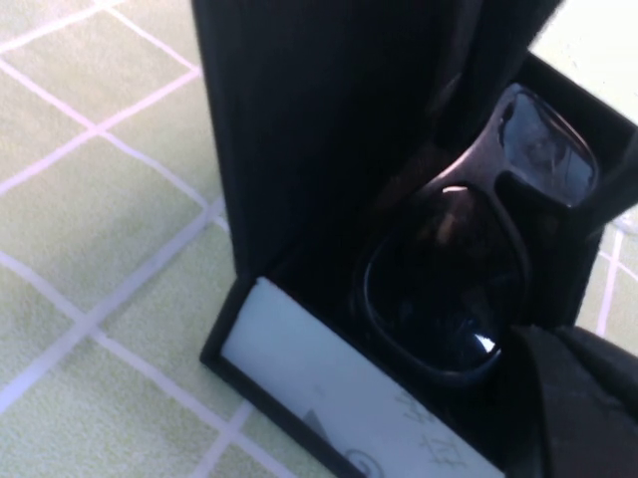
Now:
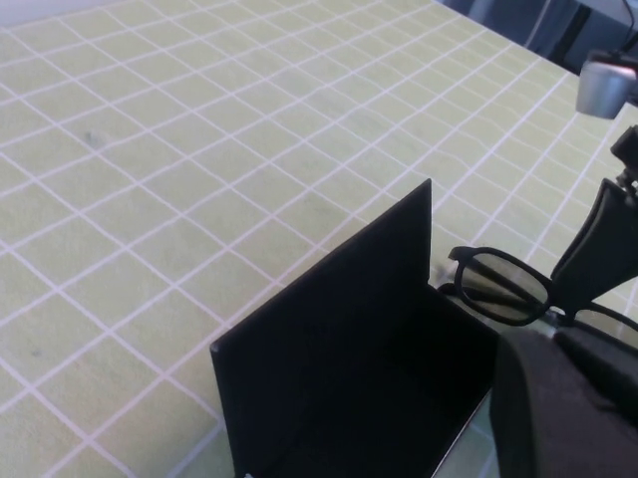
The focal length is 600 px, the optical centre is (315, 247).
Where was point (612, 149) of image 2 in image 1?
out of view
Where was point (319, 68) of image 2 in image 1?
out of view
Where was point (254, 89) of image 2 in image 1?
out of view
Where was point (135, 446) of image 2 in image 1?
[47, 236]
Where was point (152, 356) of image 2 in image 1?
[70, 98]
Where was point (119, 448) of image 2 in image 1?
[14, 237]
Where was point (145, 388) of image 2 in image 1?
[61, 146]
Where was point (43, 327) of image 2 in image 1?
out of view
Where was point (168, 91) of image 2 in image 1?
out of view
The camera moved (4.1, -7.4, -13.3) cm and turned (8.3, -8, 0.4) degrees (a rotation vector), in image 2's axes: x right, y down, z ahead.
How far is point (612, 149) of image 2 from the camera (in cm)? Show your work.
Match in image 1: out of view, so can't triangulate
Depth by eye ≈ 33.9 cm
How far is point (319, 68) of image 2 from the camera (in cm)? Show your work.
Match in image 1: out of view, so can't triangulate
Depth by eye ≈ 61.8 cm
